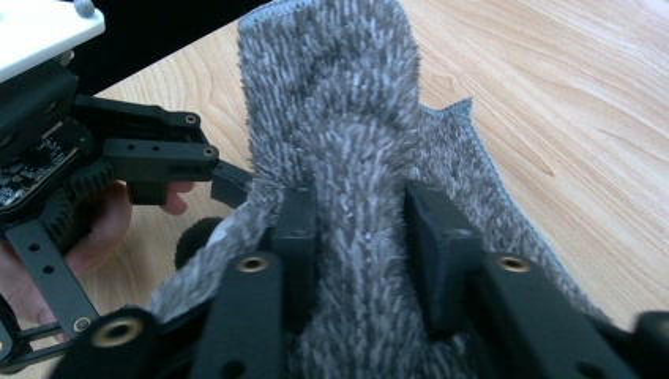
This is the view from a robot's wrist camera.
What's the straight distance from the surface at (530, 41) over to the cloth at (340, 103)?
[A] 1111 mm
[B] 518 mm
[C] 241 mm
C
If I'm looking through this camera, how far away is the surface at (530, 41)?
[A] 263 mm
[B] 576 mm
[C] 120 mm
[D] 55 mm
A
What's the camera depth reading for the cloth at (340, 103)?
[A] 210 mm
[B] 98 mm
B
depth check: the surface at (601, 163) beyond the surface at (425, 37)?
[A] No
[B] Yes
A
The surface at (480, 275) closer than 46 mm to the lens?
[A] Yes
[B] No
B
In this image, which is closer: the surface at (496, 286) or the surface at (606, 114)?
[A] the surface at (606, 114)
[B] the surface at (496, 286)
B
camera to the surface at (185, 332) distance pls
[A] 60 mm
[B] 38 mm
[C] 24 mm
[D] 15 mm
A
